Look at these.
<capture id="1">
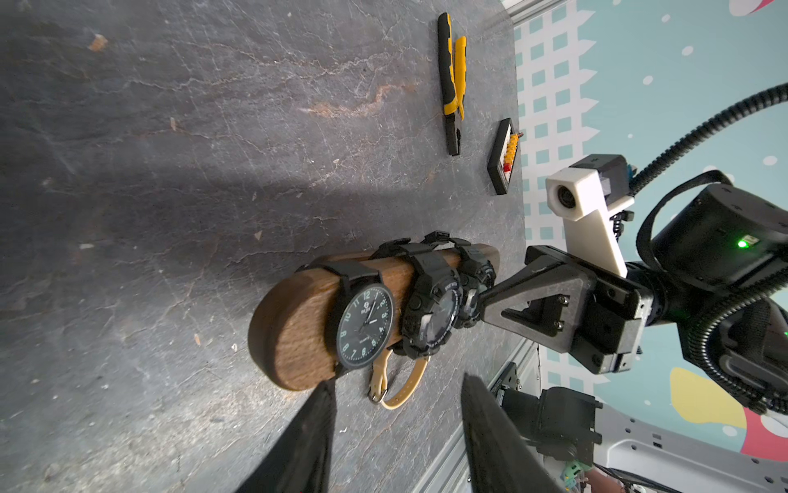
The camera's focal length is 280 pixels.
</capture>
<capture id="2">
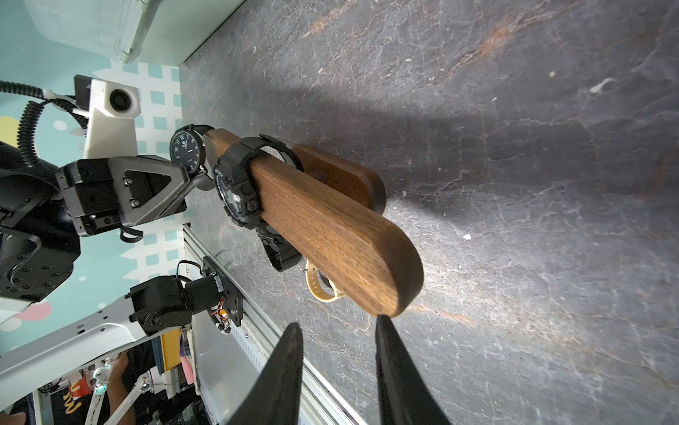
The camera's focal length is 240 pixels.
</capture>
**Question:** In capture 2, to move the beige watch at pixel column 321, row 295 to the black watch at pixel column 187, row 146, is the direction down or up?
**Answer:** Up.

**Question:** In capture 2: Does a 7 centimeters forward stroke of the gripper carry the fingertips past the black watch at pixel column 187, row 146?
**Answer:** Nope.

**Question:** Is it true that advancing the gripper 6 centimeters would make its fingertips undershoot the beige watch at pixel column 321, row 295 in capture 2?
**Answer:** Yep.

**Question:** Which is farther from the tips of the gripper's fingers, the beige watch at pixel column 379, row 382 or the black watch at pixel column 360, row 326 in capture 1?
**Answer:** The beige watch.

